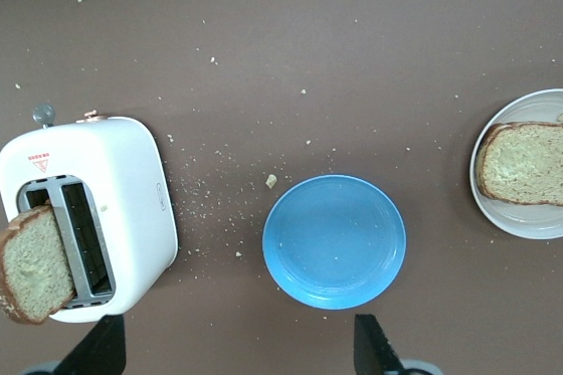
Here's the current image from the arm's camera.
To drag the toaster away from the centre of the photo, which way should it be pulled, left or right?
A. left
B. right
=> A
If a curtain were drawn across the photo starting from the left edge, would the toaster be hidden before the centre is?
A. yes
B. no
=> A
